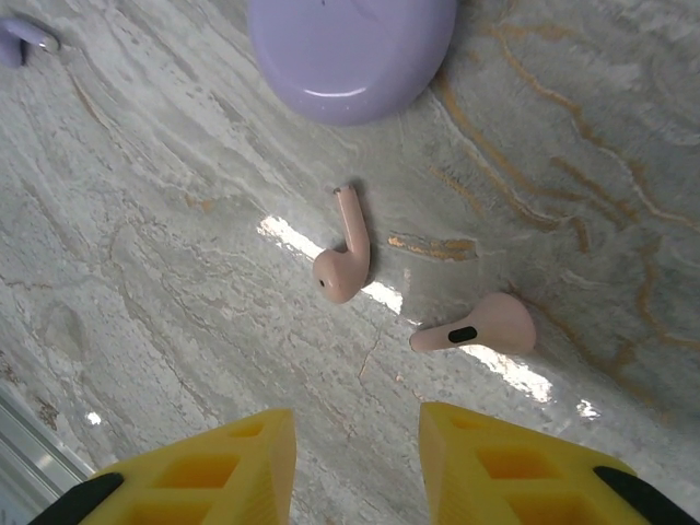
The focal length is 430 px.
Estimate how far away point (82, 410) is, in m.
0.21
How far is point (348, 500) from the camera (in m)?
0.15
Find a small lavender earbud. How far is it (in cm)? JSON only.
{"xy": [21, 35], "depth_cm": 15.6}
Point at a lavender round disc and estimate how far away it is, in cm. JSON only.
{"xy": [350, 49], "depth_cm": 9.0}
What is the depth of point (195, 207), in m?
0.15
